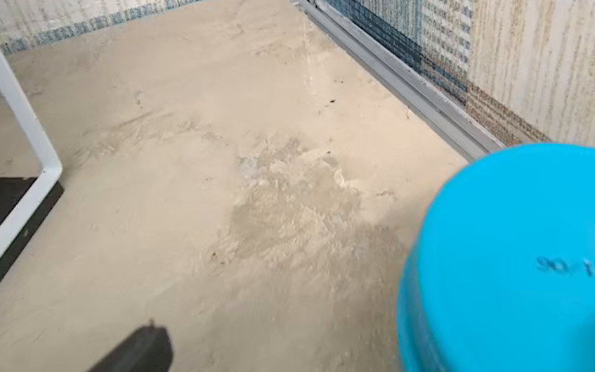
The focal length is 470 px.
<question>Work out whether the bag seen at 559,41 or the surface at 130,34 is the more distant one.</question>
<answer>I don't see the bag anywhere in the frame.</answer>
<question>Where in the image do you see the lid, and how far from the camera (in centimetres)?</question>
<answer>591,254, 11.5 cm</answer>
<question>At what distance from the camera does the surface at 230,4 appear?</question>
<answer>About 49.7 cm.</answer>
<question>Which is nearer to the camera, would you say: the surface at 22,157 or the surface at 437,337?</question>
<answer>The surface at 437,337, it seems.</answer>
